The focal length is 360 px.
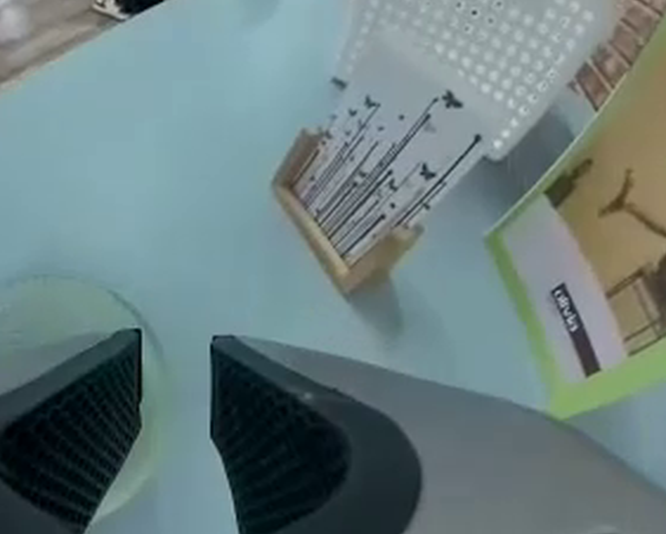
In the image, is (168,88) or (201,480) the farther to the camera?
(168,88)

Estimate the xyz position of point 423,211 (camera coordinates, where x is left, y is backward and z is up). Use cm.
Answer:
(-5.4, -22.3, 3.1)

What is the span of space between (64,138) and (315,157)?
202 mm

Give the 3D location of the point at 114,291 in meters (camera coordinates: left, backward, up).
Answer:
(0.125, -0.191, -0.021)

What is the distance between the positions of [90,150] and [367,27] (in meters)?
0.298

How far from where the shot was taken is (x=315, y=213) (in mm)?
267

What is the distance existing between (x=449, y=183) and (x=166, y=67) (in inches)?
11.58

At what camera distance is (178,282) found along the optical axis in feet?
0.696

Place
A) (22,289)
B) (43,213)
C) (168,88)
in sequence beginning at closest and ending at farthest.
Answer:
(22,289), (43,213), (168,88)

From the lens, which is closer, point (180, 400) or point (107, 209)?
point (180, 400)

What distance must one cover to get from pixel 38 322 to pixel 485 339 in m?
0.303

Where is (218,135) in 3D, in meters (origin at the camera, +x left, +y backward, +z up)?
(0.093, -0.285, 0.111)

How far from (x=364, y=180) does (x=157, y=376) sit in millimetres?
171

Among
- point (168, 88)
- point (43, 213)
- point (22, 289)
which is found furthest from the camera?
point (168, 88)

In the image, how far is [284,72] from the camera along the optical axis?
37.6cm

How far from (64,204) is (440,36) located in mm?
357

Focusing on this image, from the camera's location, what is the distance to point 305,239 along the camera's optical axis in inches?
10.57

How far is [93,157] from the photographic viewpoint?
22.1 centimetres

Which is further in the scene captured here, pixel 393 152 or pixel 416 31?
pixel 416 31

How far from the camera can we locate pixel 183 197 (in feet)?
0.792

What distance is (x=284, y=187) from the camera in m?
0.272

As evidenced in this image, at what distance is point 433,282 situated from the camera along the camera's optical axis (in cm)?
29.8

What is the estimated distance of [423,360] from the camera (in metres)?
0.262
